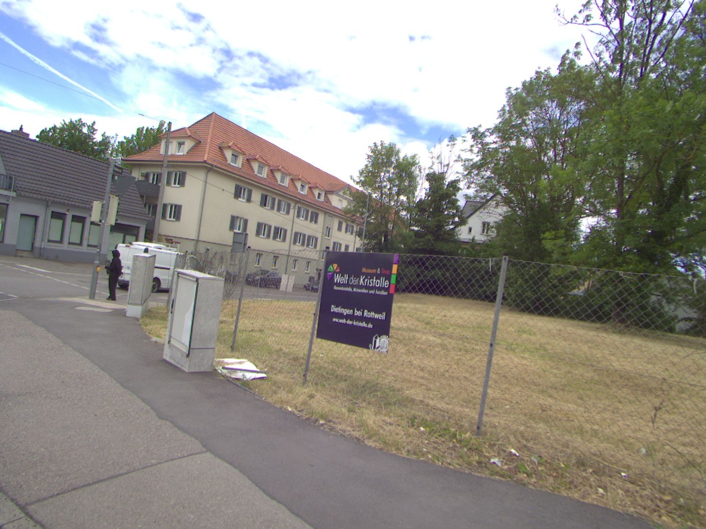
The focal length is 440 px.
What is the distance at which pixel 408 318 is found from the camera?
12109 mm

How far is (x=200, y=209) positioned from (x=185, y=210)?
1.65 meters

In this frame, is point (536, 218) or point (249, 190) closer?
point (536, 218)

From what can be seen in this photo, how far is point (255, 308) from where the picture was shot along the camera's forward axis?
13.8 m

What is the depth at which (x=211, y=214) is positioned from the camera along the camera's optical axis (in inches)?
1479

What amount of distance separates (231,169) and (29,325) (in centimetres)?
3412

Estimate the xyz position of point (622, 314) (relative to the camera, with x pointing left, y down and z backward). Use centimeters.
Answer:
(-1056, 189, -1764)

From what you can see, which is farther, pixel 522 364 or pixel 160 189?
pixel 160 189

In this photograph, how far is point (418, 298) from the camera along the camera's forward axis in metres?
30.2

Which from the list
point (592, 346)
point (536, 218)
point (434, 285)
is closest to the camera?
point (592, 346)

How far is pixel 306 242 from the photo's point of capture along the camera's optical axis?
2034 inches

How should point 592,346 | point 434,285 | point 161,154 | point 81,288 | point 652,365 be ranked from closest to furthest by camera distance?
point 652,365 → point 592,346 → point 81,288 → point 434,285 → point 161,154

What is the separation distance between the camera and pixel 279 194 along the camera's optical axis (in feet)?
149

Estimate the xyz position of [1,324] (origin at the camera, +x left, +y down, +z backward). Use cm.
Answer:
(537, 88, -635)

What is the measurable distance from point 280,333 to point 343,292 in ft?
12.1

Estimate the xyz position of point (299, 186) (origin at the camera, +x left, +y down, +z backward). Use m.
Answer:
(6.21, -8.62, -49.96)

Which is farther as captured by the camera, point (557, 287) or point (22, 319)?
point (557, 287)

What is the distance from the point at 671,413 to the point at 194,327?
5.99 meters

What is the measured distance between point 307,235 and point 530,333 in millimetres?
41096

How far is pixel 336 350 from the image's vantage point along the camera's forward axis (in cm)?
712

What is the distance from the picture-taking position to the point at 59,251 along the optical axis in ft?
87.1

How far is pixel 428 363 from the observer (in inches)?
266

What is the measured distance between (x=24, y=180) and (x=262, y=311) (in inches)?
859
